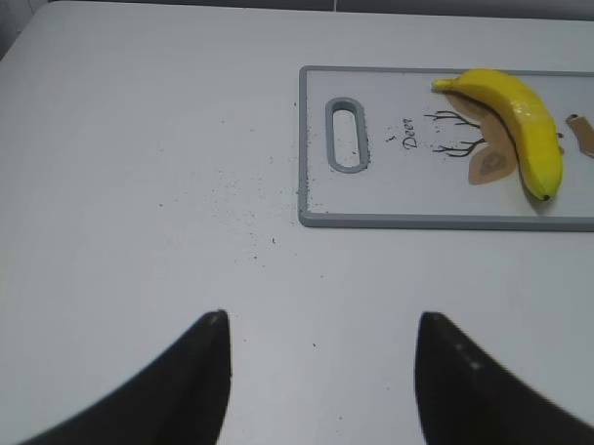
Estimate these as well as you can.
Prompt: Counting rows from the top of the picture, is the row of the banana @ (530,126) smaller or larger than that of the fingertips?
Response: smaller

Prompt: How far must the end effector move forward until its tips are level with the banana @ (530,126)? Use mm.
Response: 344

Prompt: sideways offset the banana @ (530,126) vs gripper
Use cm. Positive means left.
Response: -19.3

